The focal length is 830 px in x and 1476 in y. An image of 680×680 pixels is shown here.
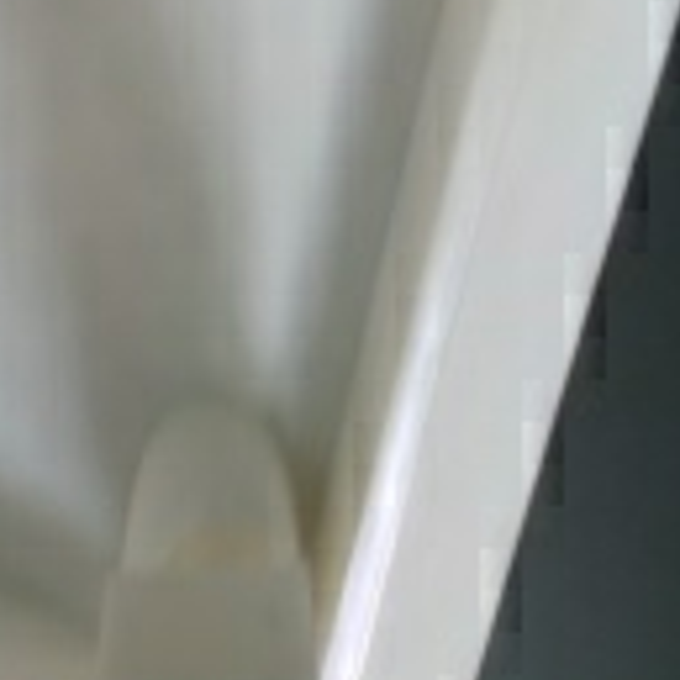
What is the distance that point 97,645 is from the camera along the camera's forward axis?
0.528 ft

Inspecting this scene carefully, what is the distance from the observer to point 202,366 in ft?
0.513

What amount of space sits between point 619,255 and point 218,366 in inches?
3.14

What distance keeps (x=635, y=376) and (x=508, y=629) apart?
0.040 meters

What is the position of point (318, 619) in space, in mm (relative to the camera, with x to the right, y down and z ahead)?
(-4, 29, 152)

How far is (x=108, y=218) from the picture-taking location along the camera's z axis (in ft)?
0.490

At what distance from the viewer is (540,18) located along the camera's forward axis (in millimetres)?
126

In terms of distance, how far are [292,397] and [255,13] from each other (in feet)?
0.135

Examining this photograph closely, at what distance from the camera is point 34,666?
14.9 cm

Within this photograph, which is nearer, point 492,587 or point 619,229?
point 492,587

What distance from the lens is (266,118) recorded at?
0.150m

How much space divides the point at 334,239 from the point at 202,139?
0.086ft

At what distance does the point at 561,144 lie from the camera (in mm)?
130

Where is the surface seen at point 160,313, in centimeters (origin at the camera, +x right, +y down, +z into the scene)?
(-3.3, -0.3, 15.4)

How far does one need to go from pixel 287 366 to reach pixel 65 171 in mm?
45

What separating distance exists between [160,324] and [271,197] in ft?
0.081

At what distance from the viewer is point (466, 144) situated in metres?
0.129

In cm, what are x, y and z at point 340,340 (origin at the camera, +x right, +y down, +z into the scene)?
(0.0, 0.0, 15.9)

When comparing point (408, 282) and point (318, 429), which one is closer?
point (408, 282)

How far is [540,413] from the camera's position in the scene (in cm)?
13.9
